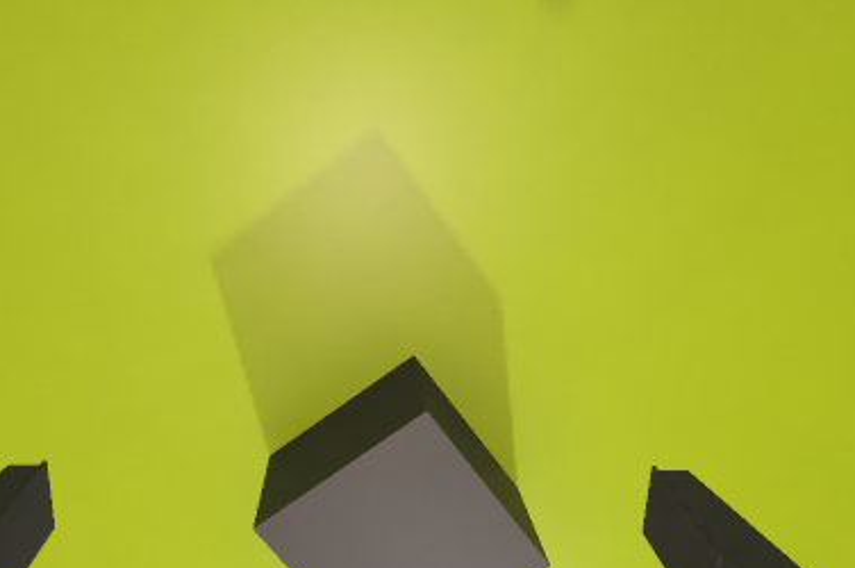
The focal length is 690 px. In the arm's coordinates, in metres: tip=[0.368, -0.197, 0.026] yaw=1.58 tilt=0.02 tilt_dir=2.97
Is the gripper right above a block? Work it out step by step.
Block: pixel (396, 516)
Spot straight below the gripper: (351, 381)
Offset right in the image ≈ 0.011 m
Offset up in the image ≈ -0.018 m
Image right, in the arm's axes = (cos(yaw), sin(yaw)) = (cos(1.58), sin(1.58)) = (-0.009, 1.000)
Image up, in the arm's axes = (-sin(yaw), cos(yaw)) = (-1.000, -0.009)
Move = offset right × image right + offset up × image up = 0.011 × (-0.009, 1.000) + (-0.018) × (-1.000, -0.009) = (0.018, 0.011) m
Target = tip + move = (0.368, -0.197) + (0.018, 0.011) = (0.386, -0.186) m
Distance to move = √(0.018² + 0.011²) = 0.021 m
Lined up (within 0.02 m)? 0.021 ≥ 0.02, so no
